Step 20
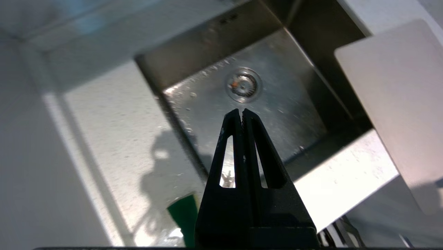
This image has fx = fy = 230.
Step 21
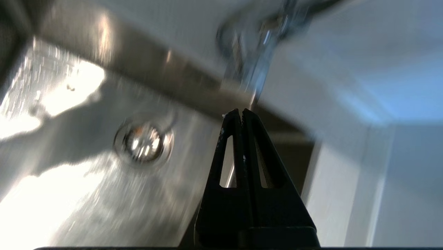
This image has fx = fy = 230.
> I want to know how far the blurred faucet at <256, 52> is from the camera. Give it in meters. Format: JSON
{"answer_m": 0.227}
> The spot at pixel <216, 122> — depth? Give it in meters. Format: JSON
{"answer_m": 0.560}
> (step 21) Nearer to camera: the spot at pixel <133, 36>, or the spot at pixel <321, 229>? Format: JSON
{"answer": "spot at pixel <133, 36>"}
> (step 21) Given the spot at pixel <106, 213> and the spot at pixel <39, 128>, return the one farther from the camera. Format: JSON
{"answer": "spot at pixel <106, 213>"}
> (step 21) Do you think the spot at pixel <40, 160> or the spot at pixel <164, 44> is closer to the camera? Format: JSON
{"answer": "spot at pixel <164, 44>"}
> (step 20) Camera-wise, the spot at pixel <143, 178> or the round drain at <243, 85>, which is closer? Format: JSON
{"answer": "spot at pixel <143, 178>"}
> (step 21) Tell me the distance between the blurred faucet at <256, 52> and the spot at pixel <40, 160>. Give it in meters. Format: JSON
{"answer_m": 0.395}
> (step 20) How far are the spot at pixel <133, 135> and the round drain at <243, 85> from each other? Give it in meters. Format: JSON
{"answer_m": 0.420}
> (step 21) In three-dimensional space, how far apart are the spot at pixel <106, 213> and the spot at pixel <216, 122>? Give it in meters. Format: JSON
{"answer_m": 0.302}
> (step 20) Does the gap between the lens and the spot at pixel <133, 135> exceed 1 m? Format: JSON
{"answer": false}
